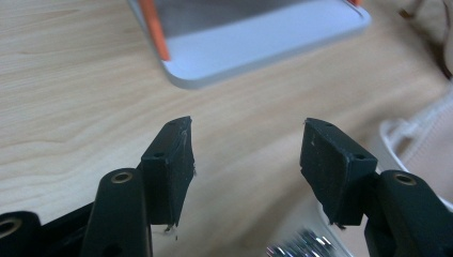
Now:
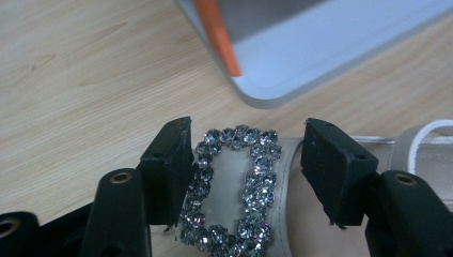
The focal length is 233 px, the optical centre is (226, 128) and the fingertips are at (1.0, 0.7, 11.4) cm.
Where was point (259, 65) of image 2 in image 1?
[186, 56]
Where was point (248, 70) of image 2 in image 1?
[177, 57]
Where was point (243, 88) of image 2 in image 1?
[170, 70]
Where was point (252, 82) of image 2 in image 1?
[179, 67]
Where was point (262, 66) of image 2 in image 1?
[189, 57]
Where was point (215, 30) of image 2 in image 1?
[151, 21]
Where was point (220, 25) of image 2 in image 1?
[154, 16]
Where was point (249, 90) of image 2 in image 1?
[175, 72]
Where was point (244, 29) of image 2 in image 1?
[180, 29]
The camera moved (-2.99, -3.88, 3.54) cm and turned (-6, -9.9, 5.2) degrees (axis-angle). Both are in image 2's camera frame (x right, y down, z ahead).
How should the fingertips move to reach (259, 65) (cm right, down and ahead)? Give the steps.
Match in image 1: (186, 56)
Lens distortion: small
With the camera's turn undone = (186, 56) rotated by (6, 9.9, -5.2) degrees = (218, 32)
Shift in x = 218 - 259 = -41 px
Pixels from centre = 218 - 226 = -8 px
Depth = (focal length × move right - pixels from centre × move ahead) / shift = (233 × (-2.99) - (-8) × 3.54) / (-41) = (-696.67 - (-28.32)) / (-41) = -668.35 / (-41) = 16.3 cm
Right of the camera = (x - centre x) × depth / focal length = (259 - 226) × 16.3 / 233 = 2.3 cm
Down from the camera = (y - centre y) × depth / focal length = (65 - 128) × 16.3 / 233 = -4.4 cm
From the fingertips = (right, down, depth) - fingertips = (2.3, -4.4, 16.3) - (1.0, 0.7, 11.4) = (1.3, -5.1, 4.9) cm
Between the fingers? no
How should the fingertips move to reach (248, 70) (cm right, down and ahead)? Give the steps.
Match in image 1: (177, 57)
Lens distortion: small
With the camera's turn undone = (177, 57) rotated by (6, 9.9, -5.2) degrees = (210, 34)
Shift in x = 210 - 248 = -38 px
Pixels from centre = 210 - 226 = -16 px
Depth = (focal length × move right - pixels from centre × move ahead) / shift = (233 × (-2.99) - (-16) × 3.54) / (-38) = (-696.67 - (-56.64)) / (-38) = -640.03 / (-38) = 16.8 cm
Right of the camera = (x - centre x) × depth / focal length = (248 - 226) × 16.8 / 233 = 1.6 cm
Down from the camera = (y - centre y) × depth / focal length = (70 - 128) × 16.8 / 233 = -4.2 cm
From the fingertips = (right, down, depth) - fingertips = (1.6, -4.2, 16.8) - (1.0, 0.7, 11.4) = (0.6, -4.9, 5.4) cm
Between the fingers? no
